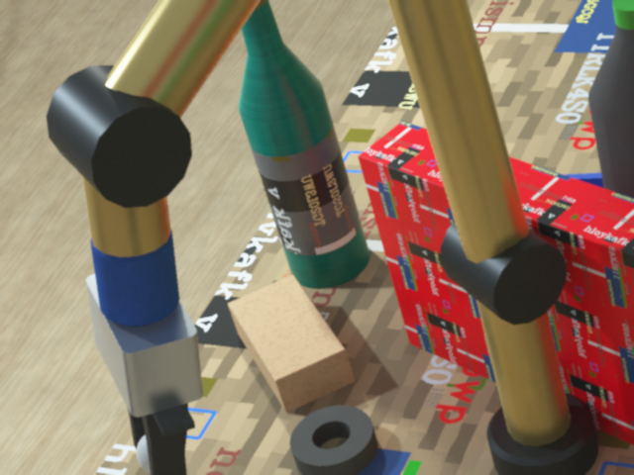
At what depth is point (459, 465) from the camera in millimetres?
1361

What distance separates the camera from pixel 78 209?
295.3 centimetres

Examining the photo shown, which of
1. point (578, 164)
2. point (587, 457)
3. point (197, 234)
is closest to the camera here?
point (587, 457)

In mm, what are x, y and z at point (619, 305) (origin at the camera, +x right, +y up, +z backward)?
(217, -49, -1239)

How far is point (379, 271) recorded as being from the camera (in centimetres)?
158.2

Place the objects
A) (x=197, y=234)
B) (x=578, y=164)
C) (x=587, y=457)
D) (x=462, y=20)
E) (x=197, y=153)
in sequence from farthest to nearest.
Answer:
(x=197, y=153) → (x=197, y=234) → (x=578, y=164) → (x=587, y=457) → (x=462, y=20)

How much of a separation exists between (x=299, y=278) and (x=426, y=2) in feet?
1.813

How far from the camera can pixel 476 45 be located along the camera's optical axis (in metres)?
1.116

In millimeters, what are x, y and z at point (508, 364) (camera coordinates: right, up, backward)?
(140, -93, -1263)

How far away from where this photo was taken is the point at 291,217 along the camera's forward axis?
1537 millimetres

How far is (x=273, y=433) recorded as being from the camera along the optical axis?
144.2 cm

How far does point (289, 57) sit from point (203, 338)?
274 mm

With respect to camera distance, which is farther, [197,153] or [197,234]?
[197,153]

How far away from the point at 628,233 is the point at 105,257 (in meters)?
0.390

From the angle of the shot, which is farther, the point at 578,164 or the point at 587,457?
the point at 578,164

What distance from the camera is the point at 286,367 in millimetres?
1447

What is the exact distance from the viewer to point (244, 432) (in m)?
1.452

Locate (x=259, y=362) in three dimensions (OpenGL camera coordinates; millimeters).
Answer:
(-50, -108, -1495)

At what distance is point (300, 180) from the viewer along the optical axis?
1.510 meters

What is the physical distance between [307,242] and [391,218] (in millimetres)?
174

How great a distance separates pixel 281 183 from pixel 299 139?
5.0 cm

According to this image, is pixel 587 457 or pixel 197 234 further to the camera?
pixel 197 234

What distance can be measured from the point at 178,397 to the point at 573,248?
0.330 metres
